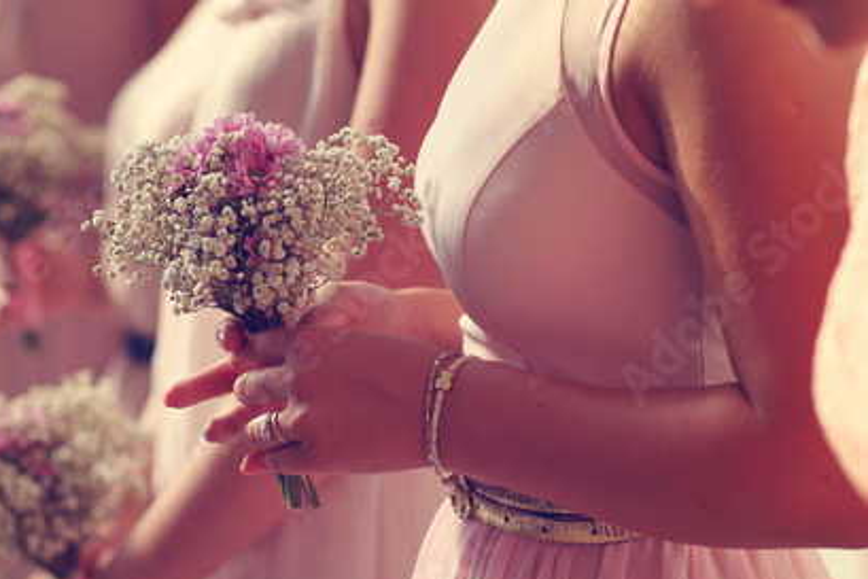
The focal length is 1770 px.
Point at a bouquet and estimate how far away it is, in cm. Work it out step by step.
Position in the image: (251, 219)
Edges: (85, 227), (412, 198)
Size in the image = √((412 - 85)² + (227 - 198)²) = 328 px
Real size ≈ 18.3 cm
Distance = focal length · real size / size in the image = 1770 · 18.3 / 328 = 98.8 cm
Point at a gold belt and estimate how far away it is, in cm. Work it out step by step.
Position in the image: (531, 516)
Edges: (448, 495), (641, 535)
Size in the image = √((641 - 448)² + (535 - 495)²) = 197 px
Real size ≈ 11.3 cm
Distance = focal length · real size / size in the image = 1770 · 11.3 / 197 = 101.5 cm
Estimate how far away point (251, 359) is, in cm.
100.4
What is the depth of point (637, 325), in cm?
94.4
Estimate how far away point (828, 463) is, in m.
0.835
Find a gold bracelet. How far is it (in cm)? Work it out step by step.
Position in the image: (434, 416)
Edges: (442, 355), (457, 512)
Size in the image = √((457 - 442)² + (512 - 355)²) = 158 px
Real size ≈ 8.4 cm
Distance = focal length · real size / size in the image = 1770 · 8.4 / 158 = 94.1 cm
